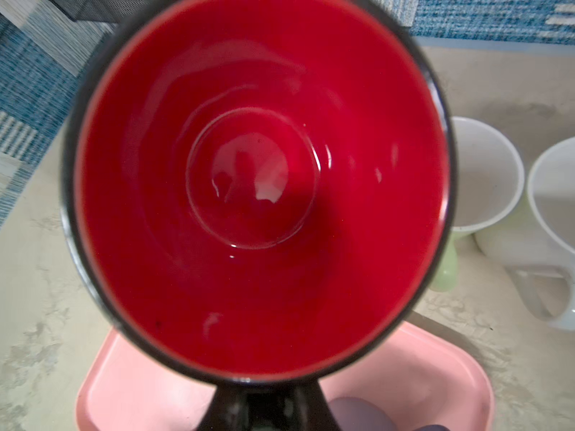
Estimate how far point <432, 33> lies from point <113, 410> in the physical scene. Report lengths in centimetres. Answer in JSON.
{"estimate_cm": 62.1}

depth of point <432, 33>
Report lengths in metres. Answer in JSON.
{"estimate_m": 0.356}

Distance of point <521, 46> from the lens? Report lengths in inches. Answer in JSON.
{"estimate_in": 12.6}

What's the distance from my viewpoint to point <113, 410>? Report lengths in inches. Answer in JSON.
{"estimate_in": 10.8}

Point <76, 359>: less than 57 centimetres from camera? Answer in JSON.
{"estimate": true}

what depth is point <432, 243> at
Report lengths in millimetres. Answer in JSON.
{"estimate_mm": 67}

